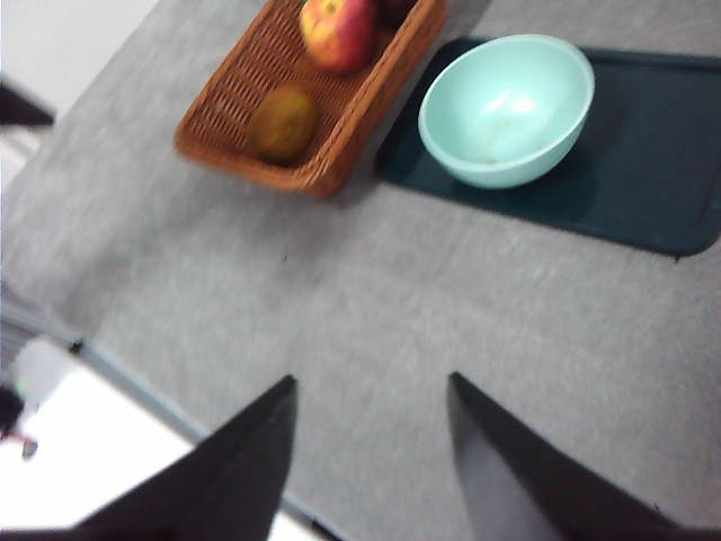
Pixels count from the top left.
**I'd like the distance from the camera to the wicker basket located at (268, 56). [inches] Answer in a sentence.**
The wicker basket located at (268, 56) sits about 21.0in away.

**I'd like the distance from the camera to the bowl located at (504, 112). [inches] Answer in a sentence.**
The bowl located at (504, 112) sits about 16.5in away.

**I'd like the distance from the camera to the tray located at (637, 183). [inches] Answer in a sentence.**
The tray located at (637, 183) sits about 14.1in away.

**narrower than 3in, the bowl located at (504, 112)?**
no

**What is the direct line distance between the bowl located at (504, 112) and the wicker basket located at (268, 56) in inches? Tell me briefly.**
Just about 10.3in.

